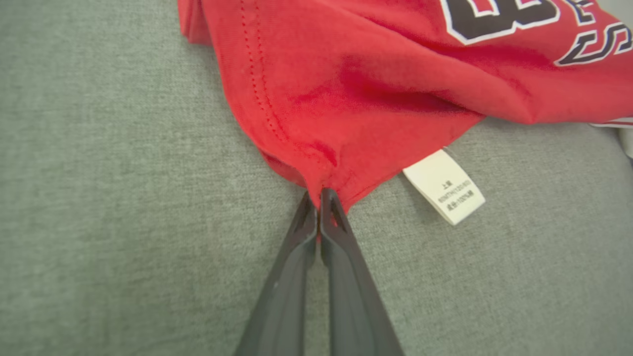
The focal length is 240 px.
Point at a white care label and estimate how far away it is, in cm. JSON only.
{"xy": [436, 174], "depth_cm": 11.0}
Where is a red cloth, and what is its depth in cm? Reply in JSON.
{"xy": [361, 82], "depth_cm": 10.9}
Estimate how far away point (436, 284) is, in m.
0.10
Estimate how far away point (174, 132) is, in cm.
9.0
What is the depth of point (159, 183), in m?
0.08
